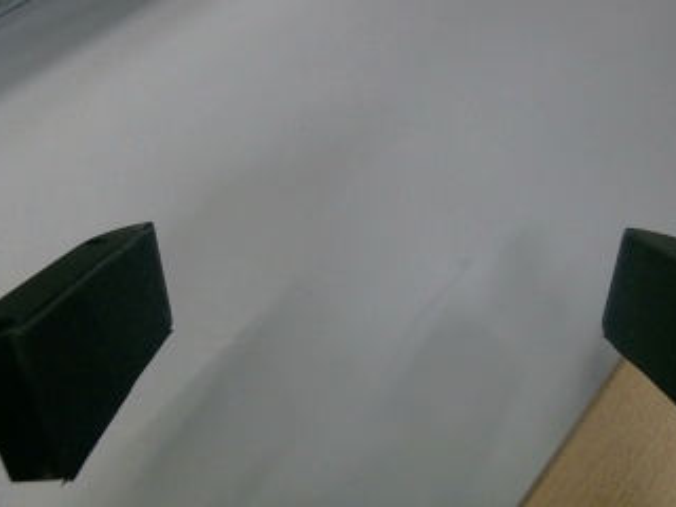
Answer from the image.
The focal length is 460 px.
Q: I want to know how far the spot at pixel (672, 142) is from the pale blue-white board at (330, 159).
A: 4.4 inches
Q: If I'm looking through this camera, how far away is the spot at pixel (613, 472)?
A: 4.2 inches
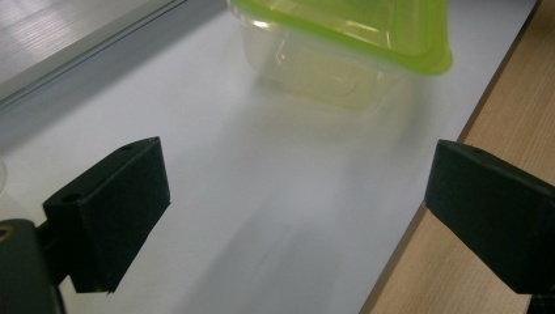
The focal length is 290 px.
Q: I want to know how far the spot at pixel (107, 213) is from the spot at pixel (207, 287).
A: 2.9 inches
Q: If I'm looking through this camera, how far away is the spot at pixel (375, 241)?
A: 5.3 inches
